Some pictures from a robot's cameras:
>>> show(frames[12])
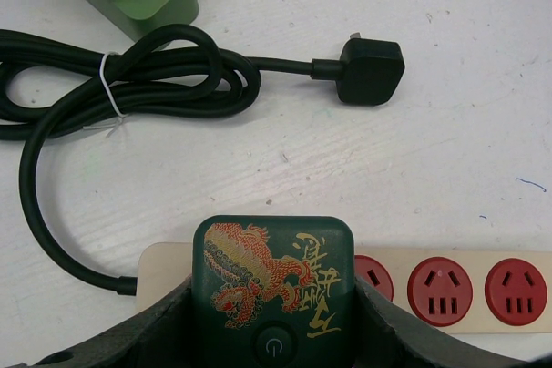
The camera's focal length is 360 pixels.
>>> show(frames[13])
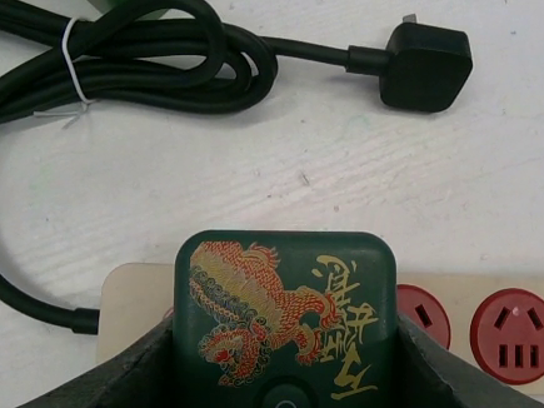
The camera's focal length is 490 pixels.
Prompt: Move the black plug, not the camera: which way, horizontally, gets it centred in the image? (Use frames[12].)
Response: left

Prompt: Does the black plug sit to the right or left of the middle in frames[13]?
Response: right

